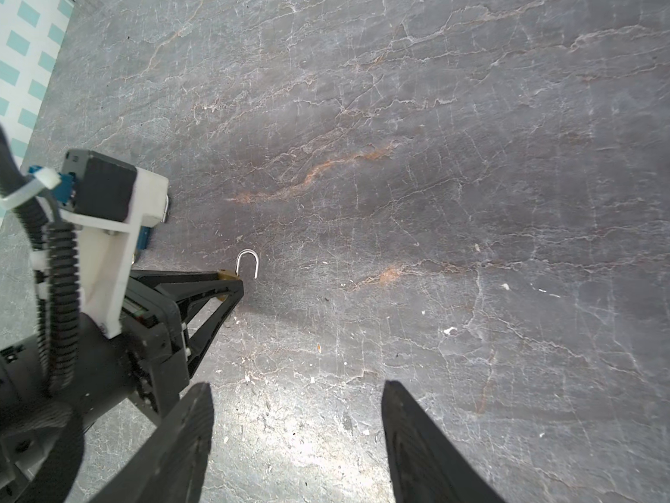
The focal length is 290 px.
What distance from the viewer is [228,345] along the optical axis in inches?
10.83

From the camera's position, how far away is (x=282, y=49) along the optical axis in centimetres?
30.9

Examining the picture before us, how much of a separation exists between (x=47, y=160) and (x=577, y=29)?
70.0cm

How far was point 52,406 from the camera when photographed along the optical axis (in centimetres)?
12.8

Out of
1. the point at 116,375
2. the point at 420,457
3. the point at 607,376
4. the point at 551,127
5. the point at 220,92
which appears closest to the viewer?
the point at 420,457

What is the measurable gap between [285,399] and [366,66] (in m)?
0.295

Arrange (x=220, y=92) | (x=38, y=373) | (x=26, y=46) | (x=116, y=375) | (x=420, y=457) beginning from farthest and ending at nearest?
(x=26, y=46) → (x=220, y=92) → (x=116, y=375) → (x=38, y=373) → (x=420, y=457)

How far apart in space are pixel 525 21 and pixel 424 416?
0.290m

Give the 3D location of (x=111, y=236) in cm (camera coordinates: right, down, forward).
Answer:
(-12.4, -0.8, 14.5)

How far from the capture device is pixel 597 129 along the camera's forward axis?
0.218m

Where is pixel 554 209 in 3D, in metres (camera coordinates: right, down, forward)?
(0.147, -0.027, 0.218)

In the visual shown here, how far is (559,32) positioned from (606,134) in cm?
8.2

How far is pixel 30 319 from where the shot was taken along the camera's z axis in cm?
37.8

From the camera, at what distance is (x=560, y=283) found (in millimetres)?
211

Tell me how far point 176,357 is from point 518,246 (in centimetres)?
23.7

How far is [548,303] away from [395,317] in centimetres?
9.7

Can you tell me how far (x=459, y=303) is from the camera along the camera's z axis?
0.226 m

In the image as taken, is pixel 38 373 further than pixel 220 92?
No

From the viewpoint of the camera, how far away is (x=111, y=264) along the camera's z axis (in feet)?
0.480

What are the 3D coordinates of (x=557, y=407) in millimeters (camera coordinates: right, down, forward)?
(135, 90, 203)

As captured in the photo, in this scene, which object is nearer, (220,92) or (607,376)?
(607,376)

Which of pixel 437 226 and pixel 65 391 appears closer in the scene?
pixel 65 391

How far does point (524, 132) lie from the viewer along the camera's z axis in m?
0.230
